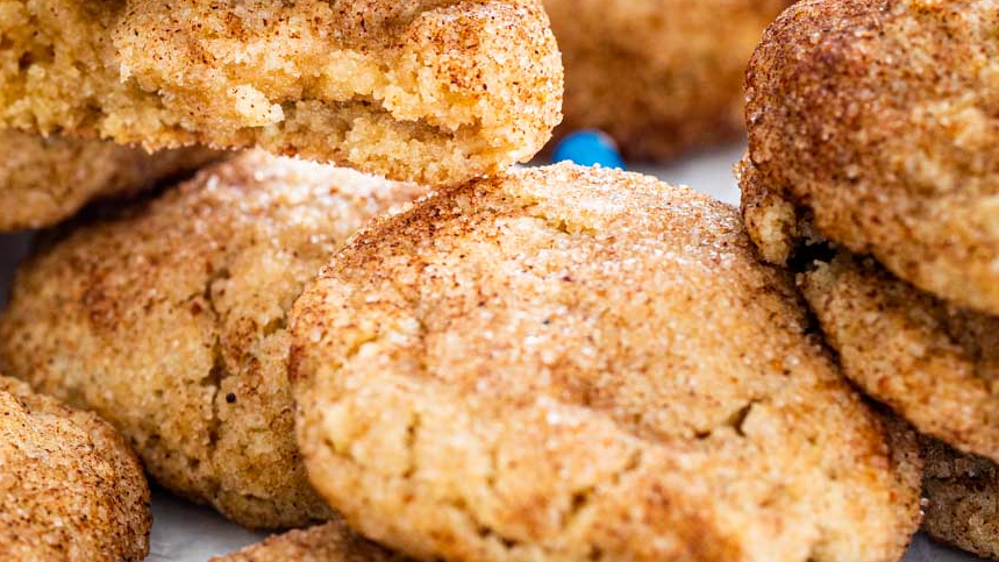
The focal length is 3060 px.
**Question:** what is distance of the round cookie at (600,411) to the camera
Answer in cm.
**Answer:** It's about 27.1 cm away.

